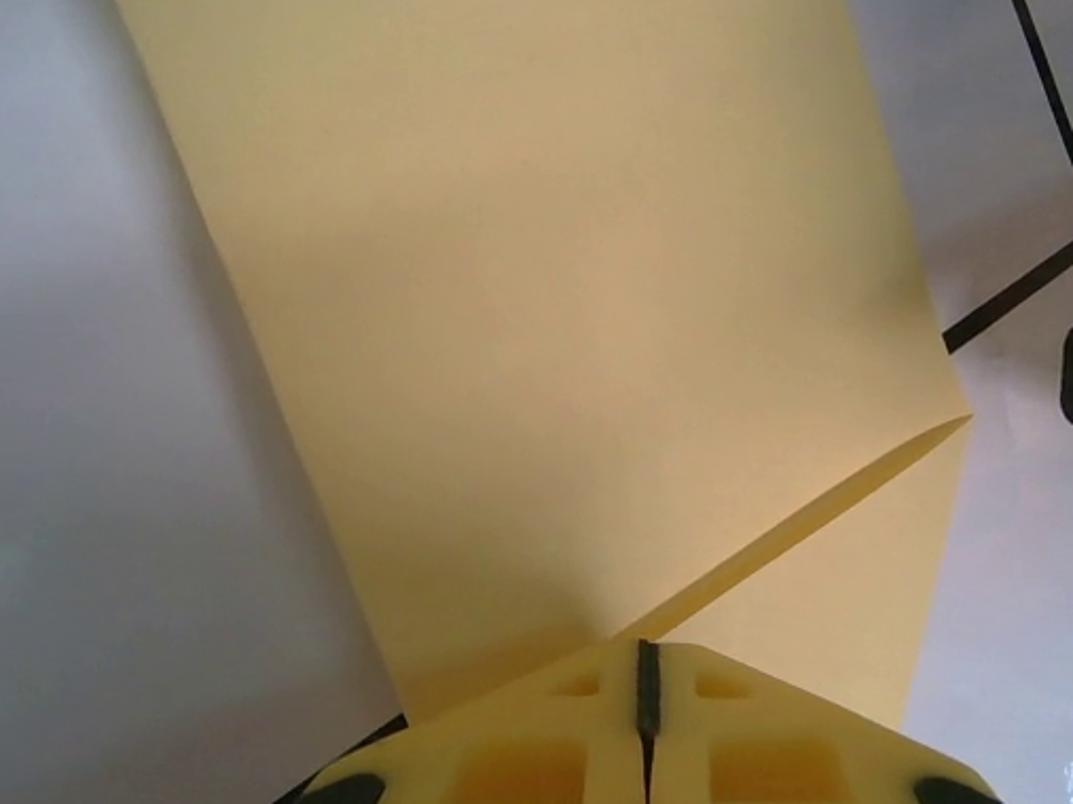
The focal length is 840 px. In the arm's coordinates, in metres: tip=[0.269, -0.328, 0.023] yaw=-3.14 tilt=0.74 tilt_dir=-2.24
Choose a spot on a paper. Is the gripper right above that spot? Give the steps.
Paper: pixel (536, 248)
Where the gripper would land: (591, 657)
Error right in the image ≈ -0.009 m
Error up in the image ≈ 0.052 m
Image right, in the arm's axes = (cos(yaw), sin(yaw)) = (cos(-3.14), sin(-3.14)) = (-1.000, -0.002)
Image up, in the arm's axes = (-sin(yaw), cos(yaw)) = (0.002, -1.000)
Move = error right × image right + error up × image up = -0.009 × (-1.000, -0.002) + 0.052 × (0.002, -1.000) = (0.009, -0.052) m
Goal = tip + move = (0.269, -0.328) + (0.009, -0.052) = (0.278, -0.380) m
Length of the move = √(0.009² + (-0.052)²) = 0.053 m
Lined up (within 0.02 m)? 0.053 ≥ 0.02, so no
